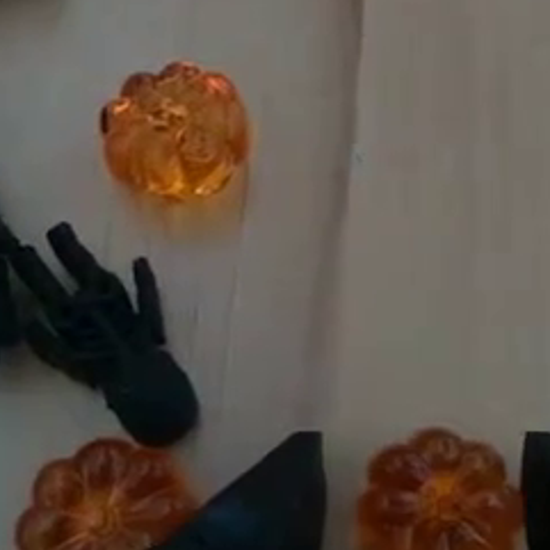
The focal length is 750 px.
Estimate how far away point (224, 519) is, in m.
0.08
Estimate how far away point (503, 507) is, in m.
0.11
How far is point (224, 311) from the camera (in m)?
0.12
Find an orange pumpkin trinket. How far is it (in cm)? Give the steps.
Position in the image: (439, 516)
Edges: (363, 491), (511, 537)
Apparent size = √((511 − 363)² + (537 − 491)²) = 155 px
True size ≈ 2.2 cm
Distance = focal length × true size ÷ apparent size = 750 × 2.2 ÷ 155 = 10.6 cm
